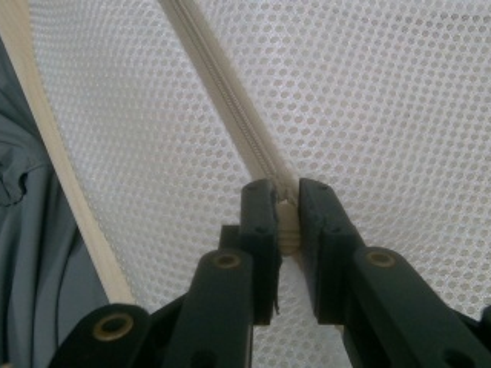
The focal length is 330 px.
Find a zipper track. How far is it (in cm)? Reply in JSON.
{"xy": [241, 120], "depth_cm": 14.3}
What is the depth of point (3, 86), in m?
0.258
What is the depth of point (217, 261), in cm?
7.0
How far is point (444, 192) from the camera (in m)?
0.139
